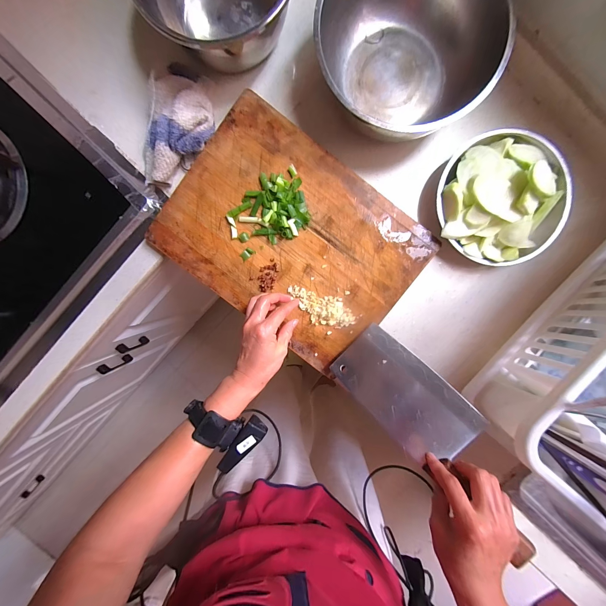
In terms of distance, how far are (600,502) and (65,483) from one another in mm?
1841

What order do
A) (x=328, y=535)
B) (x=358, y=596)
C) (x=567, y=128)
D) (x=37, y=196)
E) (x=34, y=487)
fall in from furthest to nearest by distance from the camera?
1. (x=34, y=487)
2. (x=37, y=196)
3. (x=567, y=128)
4. (x=328, y=535)
5. (x=358, y=596)

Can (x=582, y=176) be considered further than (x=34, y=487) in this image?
No

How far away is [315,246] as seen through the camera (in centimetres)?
40.7

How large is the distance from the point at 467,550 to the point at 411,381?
174mm

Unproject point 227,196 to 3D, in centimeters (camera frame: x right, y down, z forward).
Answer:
(-11.6, -16.4, 40.2)

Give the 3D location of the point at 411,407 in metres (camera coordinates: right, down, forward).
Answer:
(0.150, 0.144, 0.360)

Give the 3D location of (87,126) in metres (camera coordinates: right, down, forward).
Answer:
(-0.341, -0.279, 0.415)

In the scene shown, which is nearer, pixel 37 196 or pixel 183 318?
pixel 37 196

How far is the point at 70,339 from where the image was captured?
45.1 centimetres

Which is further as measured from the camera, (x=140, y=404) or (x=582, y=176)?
(x=140, y=404)

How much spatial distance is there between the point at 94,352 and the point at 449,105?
76.3cm

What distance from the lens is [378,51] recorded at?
39.6 centimetres

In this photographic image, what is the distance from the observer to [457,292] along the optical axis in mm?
429

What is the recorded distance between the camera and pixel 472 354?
0.434 m

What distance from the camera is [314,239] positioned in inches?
16.00

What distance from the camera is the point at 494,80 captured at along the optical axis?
1.048 feet

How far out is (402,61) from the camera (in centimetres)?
39.7

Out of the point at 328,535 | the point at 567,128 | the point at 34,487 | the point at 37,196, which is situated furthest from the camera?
the point at 34,487

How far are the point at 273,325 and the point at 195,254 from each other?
181 millimetres

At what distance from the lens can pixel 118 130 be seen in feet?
1.375

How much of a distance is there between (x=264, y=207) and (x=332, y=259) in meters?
0.130

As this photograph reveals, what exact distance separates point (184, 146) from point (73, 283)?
28.9 centimetres
